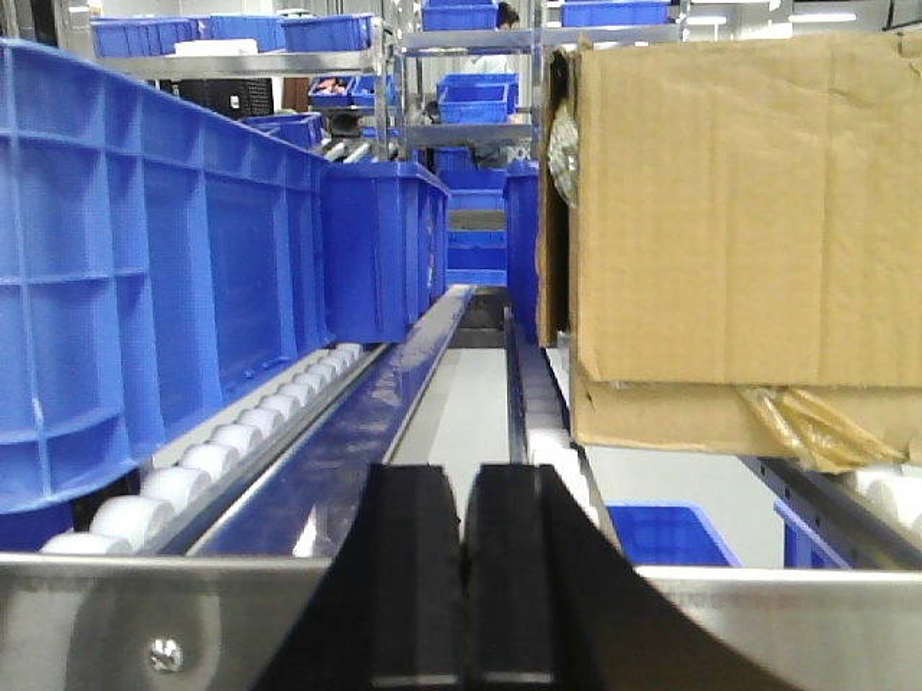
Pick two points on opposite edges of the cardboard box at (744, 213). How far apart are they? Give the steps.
Real size ≈ 19.1 cm
Edge pixels: (744, 42), (744, 452)
Size in the image = 452 - 42 = 410 px
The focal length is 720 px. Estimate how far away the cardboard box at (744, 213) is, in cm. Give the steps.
Distance = focal length × real size / size in the image = 720 × 19.1 / 410 = 33.5 cm
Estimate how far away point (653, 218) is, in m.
0.340
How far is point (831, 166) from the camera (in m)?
0.326
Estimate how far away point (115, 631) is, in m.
0.212
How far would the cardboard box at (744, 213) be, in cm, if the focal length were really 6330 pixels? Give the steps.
Distance = focal length × real size / size in the image = 6330 × 19.1 / 410 = 294.9 cm
